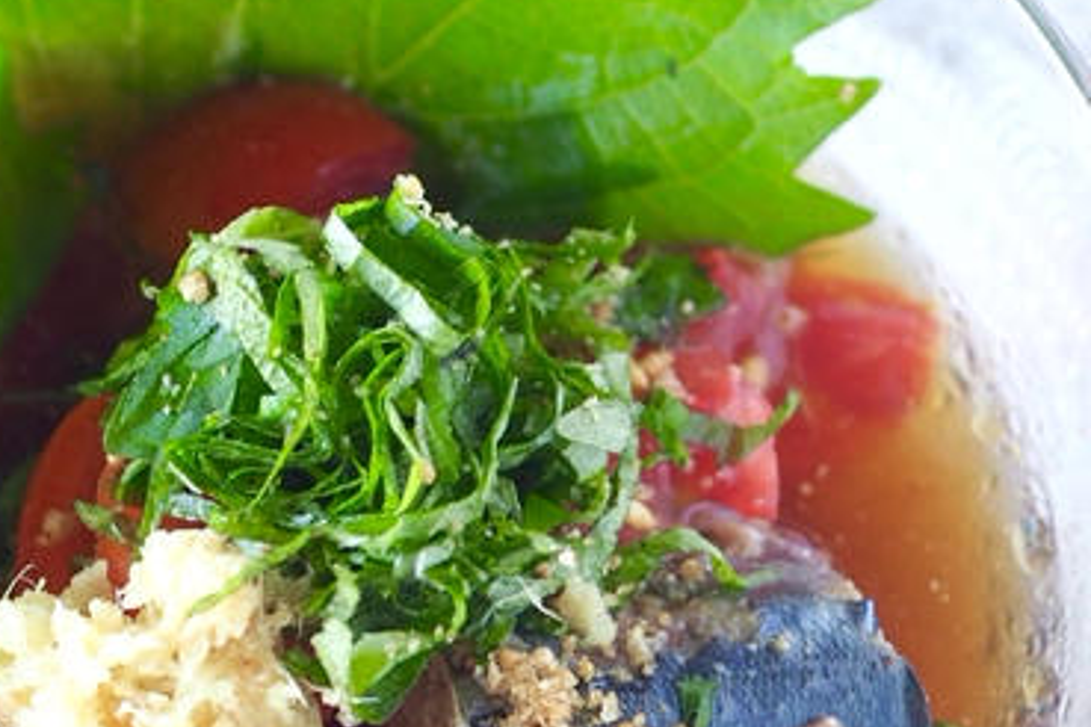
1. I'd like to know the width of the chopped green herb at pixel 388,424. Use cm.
4.1 cm
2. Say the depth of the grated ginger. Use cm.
It's about 25.2 cm away.
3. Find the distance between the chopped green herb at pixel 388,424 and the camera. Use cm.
Around 25.7 cm.
